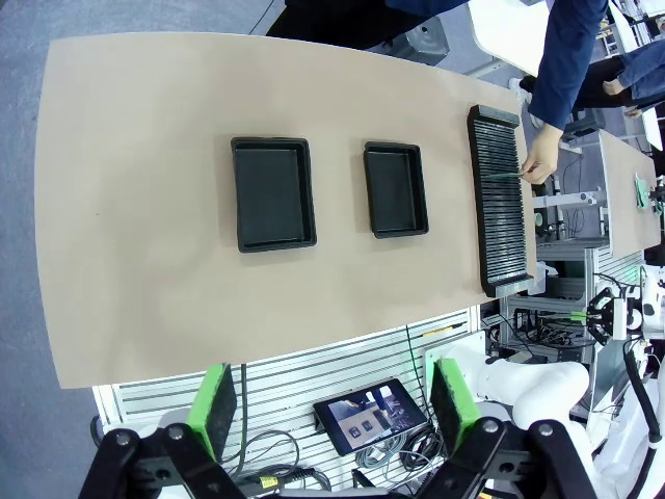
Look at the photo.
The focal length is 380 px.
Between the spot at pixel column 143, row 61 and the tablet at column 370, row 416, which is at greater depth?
The tablet at column 370, row 416.
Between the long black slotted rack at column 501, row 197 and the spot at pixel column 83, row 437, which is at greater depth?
The spot at pixel column 83, row 437.
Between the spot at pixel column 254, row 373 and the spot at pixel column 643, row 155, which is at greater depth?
The spot at pixel column 643, row 155.
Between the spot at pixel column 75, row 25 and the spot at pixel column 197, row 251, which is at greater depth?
The spot at pixel column 75, row 25.
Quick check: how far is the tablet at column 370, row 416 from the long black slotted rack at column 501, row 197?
63.9 centimetres.
